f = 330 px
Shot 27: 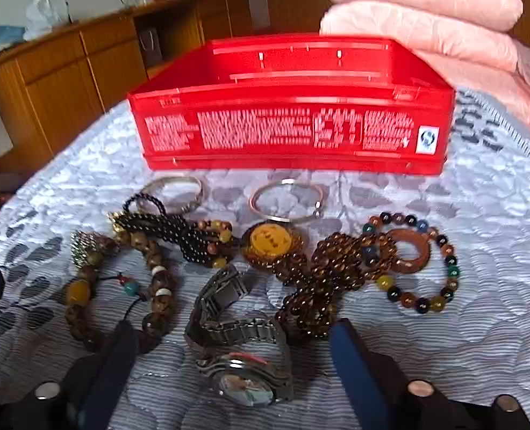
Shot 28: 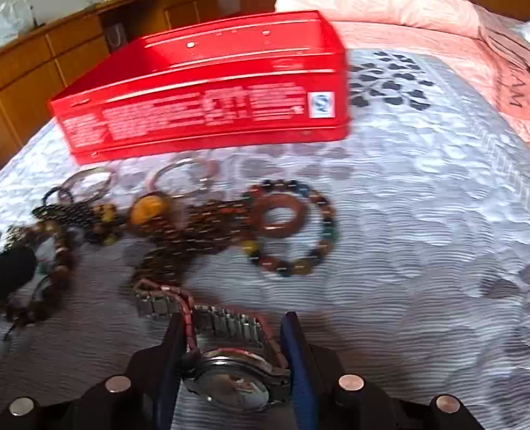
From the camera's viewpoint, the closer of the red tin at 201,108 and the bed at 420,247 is the bed.
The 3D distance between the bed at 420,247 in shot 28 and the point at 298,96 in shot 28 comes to 13.0 cm.
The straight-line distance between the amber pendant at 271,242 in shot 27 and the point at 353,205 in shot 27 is 6.7 cm.
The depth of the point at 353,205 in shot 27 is 21.1 cm.
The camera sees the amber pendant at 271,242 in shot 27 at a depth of 17.8 cm.
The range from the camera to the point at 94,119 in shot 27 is 154.0 cm.
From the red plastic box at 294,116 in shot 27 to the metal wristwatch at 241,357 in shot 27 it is 16.6 cm.
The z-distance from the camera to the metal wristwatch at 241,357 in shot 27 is 10.7 cm.
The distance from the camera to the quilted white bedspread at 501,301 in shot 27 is 14.0 cm.
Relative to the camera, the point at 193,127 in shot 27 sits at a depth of 23.7 cm.
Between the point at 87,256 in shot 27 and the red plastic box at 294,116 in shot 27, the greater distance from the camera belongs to the red plastic box at 294,116 in shot 27.
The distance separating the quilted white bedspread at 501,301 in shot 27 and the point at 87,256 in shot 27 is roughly 23.8 cm.
